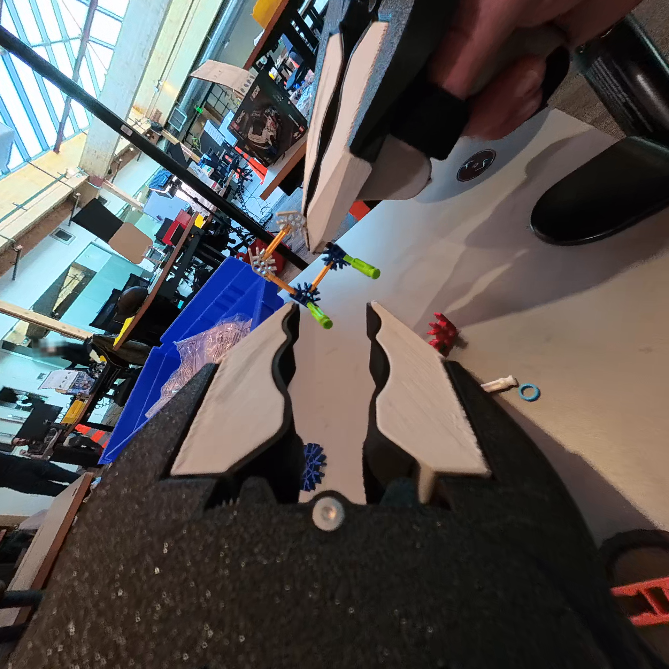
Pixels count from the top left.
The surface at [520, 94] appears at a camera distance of 136 mm.
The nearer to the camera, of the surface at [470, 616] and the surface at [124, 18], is the surface at [470, 616].
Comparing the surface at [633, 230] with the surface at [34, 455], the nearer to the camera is the surface at [633, 230].
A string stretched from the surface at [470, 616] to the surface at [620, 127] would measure 297 mm.
